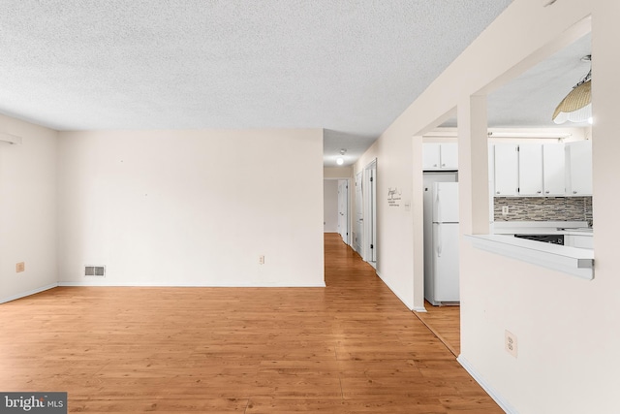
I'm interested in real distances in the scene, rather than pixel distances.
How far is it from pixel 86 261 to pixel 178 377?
142 inches

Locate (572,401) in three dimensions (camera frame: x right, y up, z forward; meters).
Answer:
(1.20, -0.89, 1.40)

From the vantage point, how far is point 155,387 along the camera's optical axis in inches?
83.0

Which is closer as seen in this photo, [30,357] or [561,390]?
[561,390]

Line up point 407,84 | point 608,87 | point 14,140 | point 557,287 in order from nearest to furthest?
point 608,87
point 557,287
point 407,84
point 14,140

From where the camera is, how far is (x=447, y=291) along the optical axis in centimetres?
377

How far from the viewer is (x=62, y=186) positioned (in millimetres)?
4801

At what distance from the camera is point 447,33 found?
2.11 m

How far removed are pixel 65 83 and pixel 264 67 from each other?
202cm

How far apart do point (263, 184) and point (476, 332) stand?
11.2 ft

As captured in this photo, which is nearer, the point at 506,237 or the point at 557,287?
the point at 557,287

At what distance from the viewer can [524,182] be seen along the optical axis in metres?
4.16

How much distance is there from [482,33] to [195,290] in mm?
4465

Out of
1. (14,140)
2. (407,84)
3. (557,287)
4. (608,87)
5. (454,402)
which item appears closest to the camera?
(608,87)

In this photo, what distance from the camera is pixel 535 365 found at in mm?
1631

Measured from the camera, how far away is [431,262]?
3898 mm

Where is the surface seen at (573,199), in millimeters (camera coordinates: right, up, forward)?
(3793, 111, 4402)

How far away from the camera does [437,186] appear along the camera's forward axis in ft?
12.4

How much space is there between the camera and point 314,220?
15.6ft

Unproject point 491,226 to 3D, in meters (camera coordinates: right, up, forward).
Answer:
(2.35, -0.25, 3.96)

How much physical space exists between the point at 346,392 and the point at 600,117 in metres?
2.03

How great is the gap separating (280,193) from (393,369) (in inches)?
119

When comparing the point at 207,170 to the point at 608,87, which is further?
the point at 207,170
